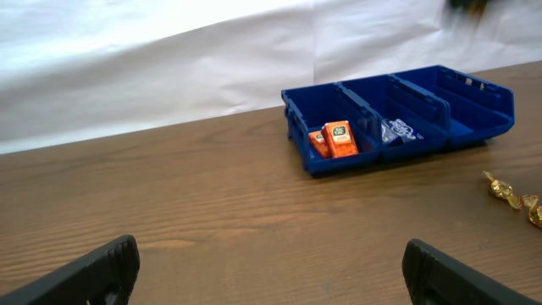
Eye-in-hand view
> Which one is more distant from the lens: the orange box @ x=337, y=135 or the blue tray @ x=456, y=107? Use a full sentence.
Between the orange box @ x=337, y=135 and the blue tray @ x=456, y=107, the more distant from the lens is the blue tray.
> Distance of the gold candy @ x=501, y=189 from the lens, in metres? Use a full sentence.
The gold candy @ x=501, y=189 sits 0.321 m from the camera.
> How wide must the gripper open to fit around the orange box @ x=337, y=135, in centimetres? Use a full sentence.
Width-wise, the orange box @ x=337, y=135 comes in at 3.8 cm.
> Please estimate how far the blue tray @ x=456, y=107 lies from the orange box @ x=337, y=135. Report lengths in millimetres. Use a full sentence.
The estimated distance from the orange box @ x=337, y=135 to the blue tray @ x=456, y=107 is 238 mm.
